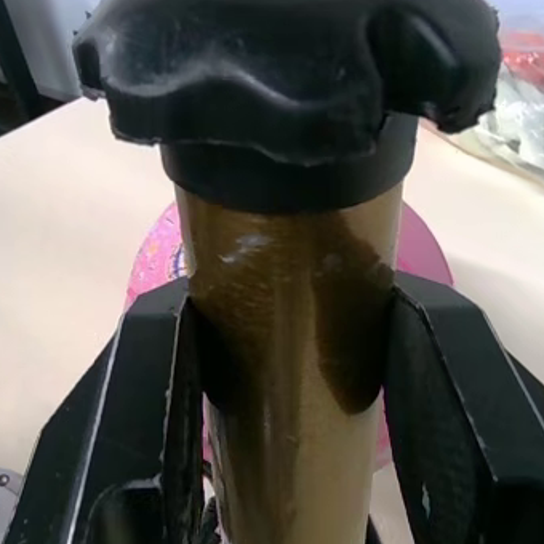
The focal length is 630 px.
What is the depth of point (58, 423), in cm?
6.5
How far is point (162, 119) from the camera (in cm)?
6.2
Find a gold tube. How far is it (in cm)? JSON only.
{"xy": [288, 288], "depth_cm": 7.4}
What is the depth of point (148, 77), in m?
0.061
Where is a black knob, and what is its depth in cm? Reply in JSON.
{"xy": [277, 53], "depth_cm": 5.9}
